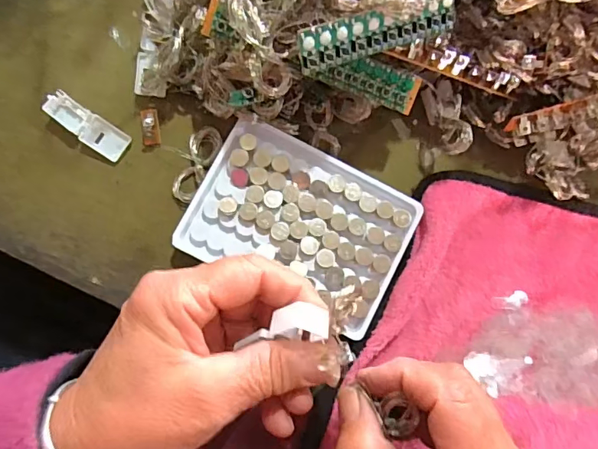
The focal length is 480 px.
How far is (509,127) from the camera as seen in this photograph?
31.8 cm

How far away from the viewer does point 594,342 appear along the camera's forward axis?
12.05 inches

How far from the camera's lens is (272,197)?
29.6 centimetres

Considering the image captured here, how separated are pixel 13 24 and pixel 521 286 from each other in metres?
0.377

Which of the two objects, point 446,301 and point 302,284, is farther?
point 446,301

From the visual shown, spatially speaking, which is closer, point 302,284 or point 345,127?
point 302,284

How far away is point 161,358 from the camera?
19.7 cm

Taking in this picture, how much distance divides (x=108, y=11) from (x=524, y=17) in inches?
10.35

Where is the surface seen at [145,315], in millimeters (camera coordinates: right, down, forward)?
(-63, 37, 200)

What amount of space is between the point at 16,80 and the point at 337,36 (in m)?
0.215

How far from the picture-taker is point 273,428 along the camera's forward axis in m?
0.233

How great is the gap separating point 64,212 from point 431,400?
0.804 feet

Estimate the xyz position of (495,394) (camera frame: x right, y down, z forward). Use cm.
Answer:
(12.3, 10.7, 30.2)

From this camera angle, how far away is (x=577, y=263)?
12.51 inches

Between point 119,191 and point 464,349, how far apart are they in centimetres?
24.3

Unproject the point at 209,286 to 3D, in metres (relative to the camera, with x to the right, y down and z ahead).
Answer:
(-0.039, 0.027, 0.210)

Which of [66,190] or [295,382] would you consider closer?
[295,382]

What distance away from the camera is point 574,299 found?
1.037ft

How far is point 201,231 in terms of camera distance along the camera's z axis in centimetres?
29.9

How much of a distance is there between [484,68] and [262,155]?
0.142 meters

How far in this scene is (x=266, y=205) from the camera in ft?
0.971
